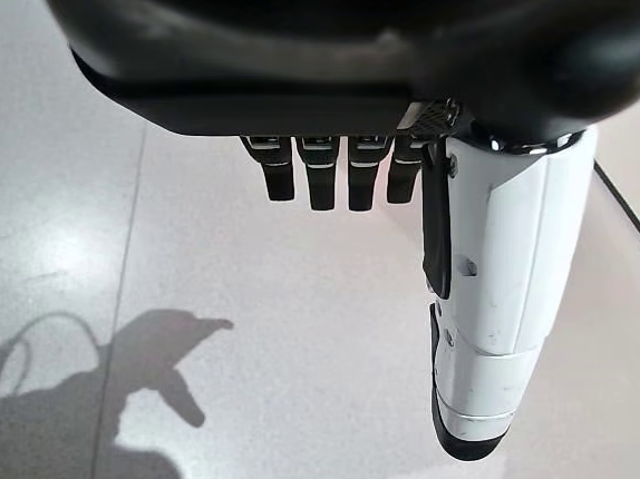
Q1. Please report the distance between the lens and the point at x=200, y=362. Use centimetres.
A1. Looks like 53.7 centimetres.

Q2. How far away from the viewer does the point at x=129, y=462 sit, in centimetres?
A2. The camera is 45.5 centimetres from the point at x=129, y=462.

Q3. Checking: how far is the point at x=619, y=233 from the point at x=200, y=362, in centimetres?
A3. Roughly 163.1 centimetres in a straight line.

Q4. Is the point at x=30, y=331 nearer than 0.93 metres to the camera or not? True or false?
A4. True

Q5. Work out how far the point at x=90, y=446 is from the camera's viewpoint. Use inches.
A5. The point at x=90, y=446 sits about 17.7 inches away.

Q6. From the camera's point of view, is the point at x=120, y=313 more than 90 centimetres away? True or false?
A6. False

